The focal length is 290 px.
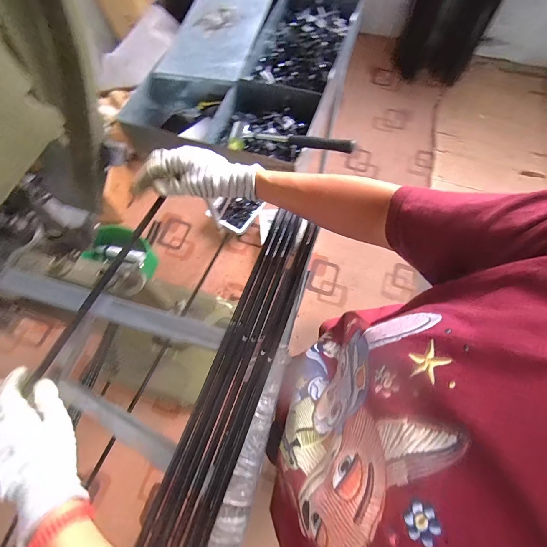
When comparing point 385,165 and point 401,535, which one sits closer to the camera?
point 401,535

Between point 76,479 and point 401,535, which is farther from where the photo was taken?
point 76,479

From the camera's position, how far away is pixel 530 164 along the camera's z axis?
70.50 inches

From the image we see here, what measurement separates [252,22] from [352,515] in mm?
954

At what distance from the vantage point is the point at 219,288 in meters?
1.47

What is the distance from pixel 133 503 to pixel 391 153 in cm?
215.1

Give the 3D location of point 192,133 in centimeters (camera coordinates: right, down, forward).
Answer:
(-19.4, -33.6, 69.7)

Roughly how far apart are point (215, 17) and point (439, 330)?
901 millimetres

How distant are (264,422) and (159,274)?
126.0cm

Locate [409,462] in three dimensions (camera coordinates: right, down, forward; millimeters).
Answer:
(77, 107, 164)

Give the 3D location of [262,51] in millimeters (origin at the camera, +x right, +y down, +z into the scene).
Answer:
(-28, -593, 777)

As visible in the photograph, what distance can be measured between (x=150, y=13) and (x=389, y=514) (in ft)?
7.37

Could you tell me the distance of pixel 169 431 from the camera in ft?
3.98

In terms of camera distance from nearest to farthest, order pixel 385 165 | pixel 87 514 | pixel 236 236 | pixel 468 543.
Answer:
pixel 468 543 → pixel 87 514 → pixel 236 236 → pixel 385 165

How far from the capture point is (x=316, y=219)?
0.38 metres

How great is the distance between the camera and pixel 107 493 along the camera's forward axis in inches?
41.09

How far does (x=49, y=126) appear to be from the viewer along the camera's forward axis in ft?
0.72

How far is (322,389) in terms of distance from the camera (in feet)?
1.01

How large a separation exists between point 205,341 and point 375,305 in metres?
1.19

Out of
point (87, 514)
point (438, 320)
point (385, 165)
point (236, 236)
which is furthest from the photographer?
point (385, 165)

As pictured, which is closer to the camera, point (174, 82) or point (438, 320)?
point (438, 320)

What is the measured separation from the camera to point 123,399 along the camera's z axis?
1.23 meters

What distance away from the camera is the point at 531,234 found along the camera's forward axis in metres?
0.20
